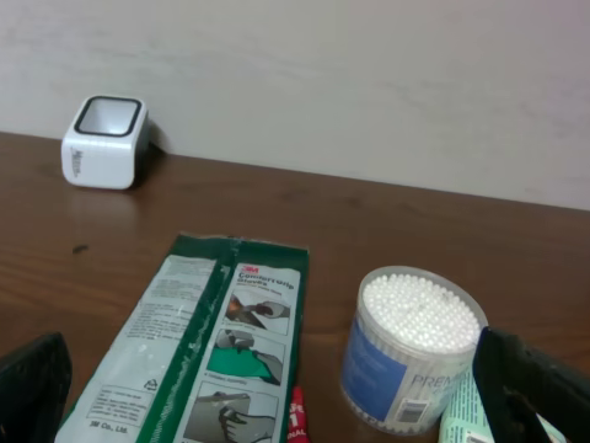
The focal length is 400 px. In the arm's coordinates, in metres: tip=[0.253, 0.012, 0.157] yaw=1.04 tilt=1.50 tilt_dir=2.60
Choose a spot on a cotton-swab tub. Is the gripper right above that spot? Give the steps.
Cotton-swab tub: pixel (416, 342)
Going straight down, the gripper lands: below the picture
Error right in the picture ≈ 0.094 m
Error up in the picture ≈ 0.102 m
Picture right, in the arm's axes = (cos(yaw), sin(yaw)) = (cos(1.04), sin(1.04)) = (0.506, 0.862)
Picture up, in the arm's axes = (-sin(yaw), cos(yaw)) = (-0.862, 0.506)
Move = error right × picture right + error up × picture up = 0.094 × (0.506, 0.862) + 0.102 × (-0.862, 0.506) = (-0.040, 0.133) m
New position = tip + move = (0.253, 0.012) + (-0.040, 0.133) = (0.213, 0.145) m
Distance to move = √((-0.040)² + 0.133²) = 0.139 m
Lined up (within 0.02 m)? 0.139 ≥ 0.02, so no
